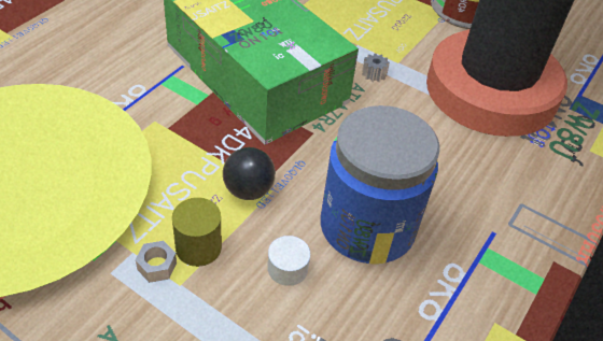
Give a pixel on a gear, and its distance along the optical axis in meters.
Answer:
(375,67), 0.635 meters

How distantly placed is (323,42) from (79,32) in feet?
0.88

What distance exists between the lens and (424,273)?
0.50 metres

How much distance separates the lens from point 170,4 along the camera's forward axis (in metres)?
0.61

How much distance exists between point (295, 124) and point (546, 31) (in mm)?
224

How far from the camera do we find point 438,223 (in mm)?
534

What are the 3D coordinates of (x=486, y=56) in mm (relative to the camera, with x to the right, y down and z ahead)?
(162, -101, 581)

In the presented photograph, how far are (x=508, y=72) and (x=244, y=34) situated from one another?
0.768 ft

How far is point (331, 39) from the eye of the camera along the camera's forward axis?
57.8 centimetres

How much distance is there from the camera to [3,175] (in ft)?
1.73

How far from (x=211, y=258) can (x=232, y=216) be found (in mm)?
46

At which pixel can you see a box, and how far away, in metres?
(260, 50), 0.561 metres

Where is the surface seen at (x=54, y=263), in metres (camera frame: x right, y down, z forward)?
(-0.178, 0.067, 0.465)

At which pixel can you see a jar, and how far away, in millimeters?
(378, 183), 433 millimeters

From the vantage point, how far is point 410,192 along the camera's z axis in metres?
0.44

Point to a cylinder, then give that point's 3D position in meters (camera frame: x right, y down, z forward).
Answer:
[197,231], at (-0.074, 0.043, 0.463)

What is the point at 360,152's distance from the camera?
1.439ft

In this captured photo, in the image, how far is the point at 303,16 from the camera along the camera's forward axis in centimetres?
59.8
